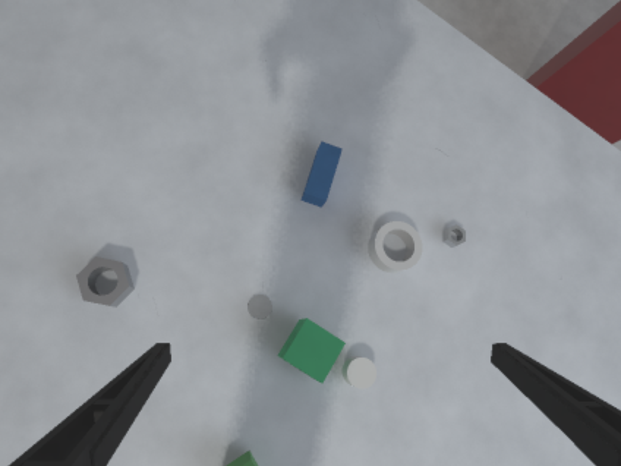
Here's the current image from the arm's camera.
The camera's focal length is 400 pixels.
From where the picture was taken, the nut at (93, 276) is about 13 inches away.
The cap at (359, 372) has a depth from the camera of 14 inches.
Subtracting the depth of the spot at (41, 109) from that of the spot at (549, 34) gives 56 inches.
